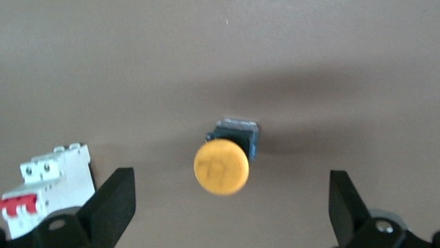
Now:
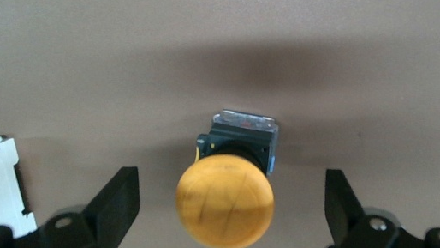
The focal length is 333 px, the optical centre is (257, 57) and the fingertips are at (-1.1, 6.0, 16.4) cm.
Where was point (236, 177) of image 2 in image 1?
[226, 151]
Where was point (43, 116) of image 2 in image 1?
[106, 129]
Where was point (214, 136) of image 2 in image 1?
[216, 133]
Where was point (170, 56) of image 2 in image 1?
[187, 85]
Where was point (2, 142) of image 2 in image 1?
[81, 148]
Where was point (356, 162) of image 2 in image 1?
[313, 150]
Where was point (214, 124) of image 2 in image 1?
[217, 127]
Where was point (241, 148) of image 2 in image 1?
[232, 139]
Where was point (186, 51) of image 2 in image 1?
[197, 81]
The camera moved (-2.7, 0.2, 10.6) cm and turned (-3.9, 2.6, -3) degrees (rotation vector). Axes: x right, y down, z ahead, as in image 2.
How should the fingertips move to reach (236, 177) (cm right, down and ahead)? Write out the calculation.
In image 1: (226, 151)
Lens distortion: small
With the camera's turn undone = (226, 151) rotated by (3.9, -2.6, 3) degrees = (207, 125)
Shift in y = 125 - 177 = -52 px
Pixels from centre = 125 - 57 = 68 px
Depth = (focal length · move down - pixels from centre · move ahead) / shift = (333 · 0.2 - 68 · 10.6) / (-52) = (66.6 - 720.8) / (-52) = -654.2 / (-52) = 12.6 cm
Right of the camera = (x - centre x) · depth / focal length = (236 - 257) · 12.6 / 333 = -0.8 cm
Down from the camera = (y - centre y) · depth / focal length = (177 - 57) · 12.6 / 333 = 4.5 cm
Offset = (right, down, depth) - fingertips = (-0.8, 4.5, 12.6) - (-1.1, 6.0, 16.4) = (0.3, -1.5, -3.8) cm
If I closed now, would that point be between the fingertips? no
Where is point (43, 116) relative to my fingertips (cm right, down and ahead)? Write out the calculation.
In image 1: (106, 129)
Lens distortion: small
With the camera's turn undone = (106, 129) rotated by (3.9, -2.6, 3) degrees = (86, 98)
Shift in x = 86 - 43 = 43 px
Pixels from centre = 86 - 257 = -171 px
Depth = (focal length · move right - pixels from centre · move ahead) / shift = (333 · (-2.7) - (-171) · 10.6) / 43 = (-899.1 - (-1812.6)) / 43 = 913.5 / 43 = 21.2 cm
Right of the camera ≈ -13.8 cm
Down from the camera ≈ 3.8 cm
Offset = (right, down, depth) - fingertips = (-13.8, 3.8, 21.2) - (-1.1, 6.0, 16.4) = (-12.7, -2.2, 4.8) cm
If I closed now, would that point be between the fingertips? no
